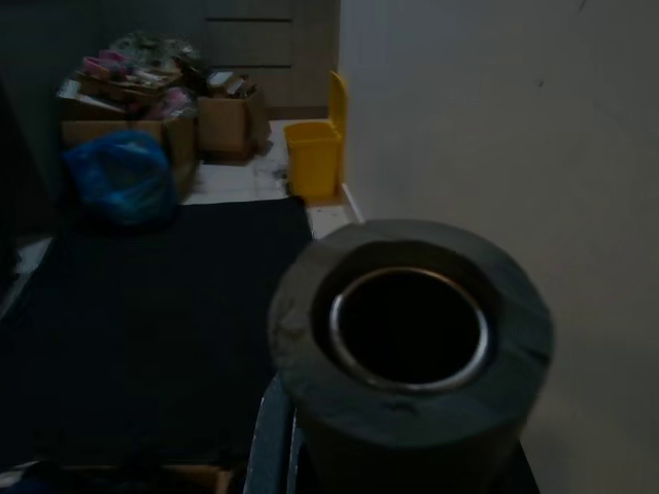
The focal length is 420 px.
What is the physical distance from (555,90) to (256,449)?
0.570 m

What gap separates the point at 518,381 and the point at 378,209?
1202 millimetres

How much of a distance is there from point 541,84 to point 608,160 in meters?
0.148

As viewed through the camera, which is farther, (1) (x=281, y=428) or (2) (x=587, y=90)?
(2) (x=587, y=90)

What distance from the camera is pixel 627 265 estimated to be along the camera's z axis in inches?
17.16

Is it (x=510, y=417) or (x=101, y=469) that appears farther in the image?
(x=101, y=469)

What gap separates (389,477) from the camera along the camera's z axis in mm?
75

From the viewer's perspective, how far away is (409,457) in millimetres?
72

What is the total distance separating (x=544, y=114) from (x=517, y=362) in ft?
1.815

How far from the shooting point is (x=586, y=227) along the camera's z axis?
48.5 centimetres

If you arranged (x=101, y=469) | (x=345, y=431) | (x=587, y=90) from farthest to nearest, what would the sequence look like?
1. (x=101, y=469)
2. (x=587, y=90)
3. (x=345, y=431)

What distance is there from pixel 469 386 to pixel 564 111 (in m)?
0.532

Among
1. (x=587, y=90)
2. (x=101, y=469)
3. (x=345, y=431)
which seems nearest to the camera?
(x=345, y=431)

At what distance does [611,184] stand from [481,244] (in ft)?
1.511

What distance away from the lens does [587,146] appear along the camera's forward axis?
18.69 inches

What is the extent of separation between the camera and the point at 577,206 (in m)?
0.497

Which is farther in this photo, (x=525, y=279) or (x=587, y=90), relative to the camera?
(x=587, y=90)

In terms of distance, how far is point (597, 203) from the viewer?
0.468m

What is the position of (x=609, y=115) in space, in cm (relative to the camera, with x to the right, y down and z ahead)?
(29.5, -13.7, 44.3)

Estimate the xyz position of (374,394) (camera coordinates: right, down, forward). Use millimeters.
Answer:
(8, 27, 75)

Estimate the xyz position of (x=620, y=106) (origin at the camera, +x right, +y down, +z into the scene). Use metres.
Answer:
(0.297, -0.142, 0.429)

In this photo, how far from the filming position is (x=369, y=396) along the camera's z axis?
0.075 meters

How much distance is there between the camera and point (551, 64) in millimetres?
518
